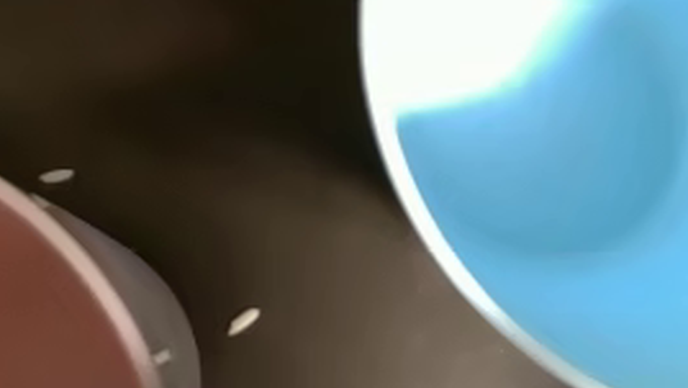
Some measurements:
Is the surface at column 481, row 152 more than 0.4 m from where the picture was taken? No.
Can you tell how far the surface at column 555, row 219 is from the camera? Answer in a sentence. The surface at column 555, row 219 has a depth from the camera of 0.157 m.
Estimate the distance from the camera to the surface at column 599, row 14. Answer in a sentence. The surface at column 599, row 14 lies at roughly 0.158 m from the camera.
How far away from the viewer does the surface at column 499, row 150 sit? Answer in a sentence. The estimated depth of the surface at column 499, row 150 from the camera is 0.158 m.
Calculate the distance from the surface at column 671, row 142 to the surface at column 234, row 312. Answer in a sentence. From the surface at column 671, row 142 to the surface at column 234, row 312 it is 0.084 m.
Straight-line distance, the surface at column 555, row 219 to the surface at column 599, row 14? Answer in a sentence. A string stretched from the surface at column 555, row 219 to the surface at column 599, row 14 would measure 0.037 m.
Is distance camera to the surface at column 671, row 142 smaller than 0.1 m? No.
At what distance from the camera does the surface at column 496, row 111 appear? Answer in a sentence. The camera is separated from the surface at column 496, row 111 by 0.159 m.
